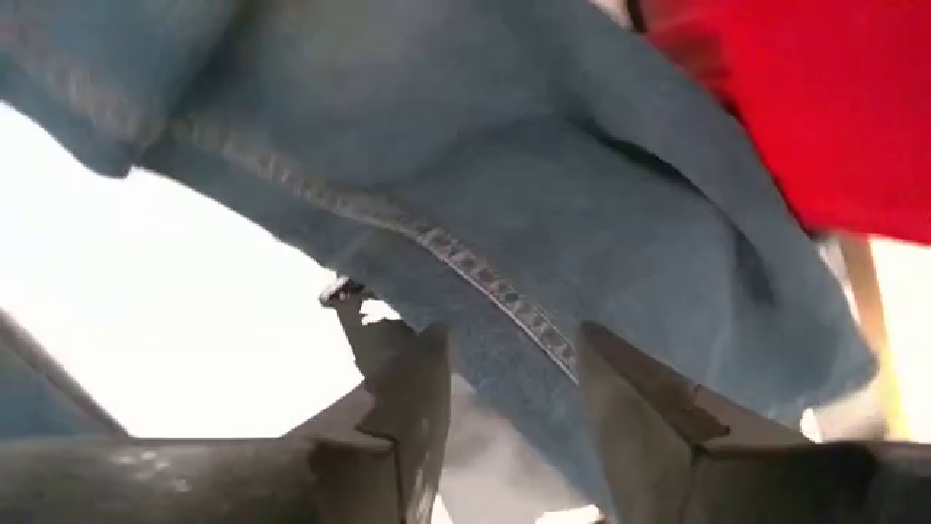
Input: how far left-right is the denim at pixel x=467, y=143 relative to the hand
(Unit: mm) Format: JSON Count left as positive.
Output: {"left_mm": 10}
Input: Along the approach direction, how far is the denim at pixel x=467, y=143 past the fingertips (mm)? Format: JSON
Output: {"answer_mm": 128}
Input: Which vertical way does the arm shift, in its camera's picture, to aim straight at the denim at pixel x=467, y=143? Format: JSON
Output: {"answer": "up"}
